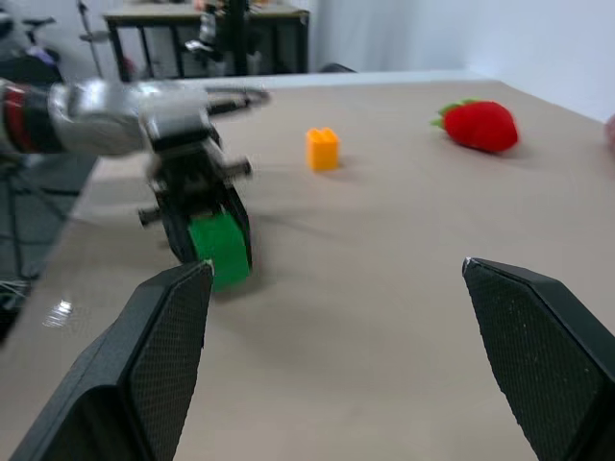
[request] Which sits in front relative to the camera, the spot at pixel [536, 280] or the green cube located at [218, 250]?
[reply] The spot at pixel [536, 280] is nearer.
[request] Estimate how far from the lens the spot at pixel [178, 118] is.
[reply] Approximately 26.5 cm.
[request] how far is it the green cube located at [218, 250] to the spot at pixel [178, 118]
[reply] ~9.7 cm
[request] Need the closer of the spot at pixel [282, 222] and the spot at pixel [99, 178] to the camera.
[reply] The spot at pixel [282, 222] sits closer.
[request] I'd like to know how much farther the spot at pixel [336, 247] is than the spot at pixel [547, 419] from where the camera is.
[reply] Around 25.3 cm deeper.
